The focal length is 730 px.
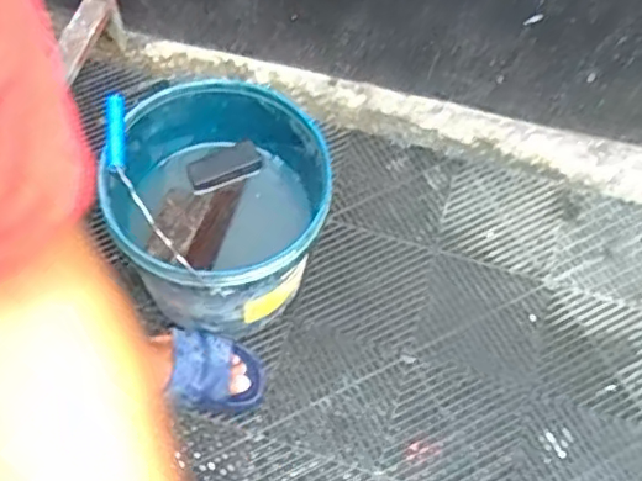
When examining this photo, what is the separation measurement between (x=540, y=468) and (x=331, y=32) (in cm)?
84.8

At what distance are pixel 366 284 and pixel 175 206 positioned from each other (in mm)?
363

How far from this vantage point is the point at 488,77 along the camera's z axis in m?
1.423

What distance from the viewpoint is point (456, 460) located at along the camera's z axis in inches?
45.79

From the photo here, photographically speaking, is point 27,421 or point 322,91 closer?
point 27,421

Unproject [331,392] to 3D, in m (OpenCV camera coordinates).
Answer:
(0.016, 0.249, 1.199)

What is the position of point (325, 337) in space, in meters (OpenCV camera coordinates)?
(0.006, 0.162, 1.227)

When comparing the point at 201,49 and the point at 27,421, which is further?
the point at 201,49

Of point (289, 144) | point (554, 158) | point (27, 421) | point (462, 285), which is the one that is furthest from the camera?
point (554, 158)

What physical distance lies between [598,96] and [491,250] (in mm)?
344

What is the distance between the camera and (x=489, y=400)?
1.210 meters

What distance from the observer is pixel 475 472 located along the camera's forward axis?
1158 mm

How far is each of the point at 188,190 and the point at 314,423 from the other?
424 mm

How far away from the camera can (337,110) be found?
5.015 feet

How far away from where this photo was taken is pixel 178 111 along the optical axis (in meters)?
1.113

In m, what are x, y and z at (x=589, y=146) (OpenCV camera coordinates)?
(0.503, -0.177, 1.447)

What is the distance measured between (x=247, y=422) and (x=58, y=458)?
0.863m

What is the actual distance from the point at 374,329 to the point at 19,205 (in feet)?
3.301

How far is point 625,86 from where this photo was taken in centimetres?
135.1

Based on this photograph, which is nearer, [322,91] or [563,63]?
[563,63]

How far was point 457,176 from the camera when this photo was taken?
1396 mm

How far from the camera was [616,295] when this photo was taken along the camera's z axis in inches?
51.24

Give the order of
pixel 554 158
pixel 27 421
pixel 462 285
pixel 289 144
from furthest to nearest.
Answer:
pixel 554 158 → pixel 462 285 → pixel 289 144 → pixel 27 421
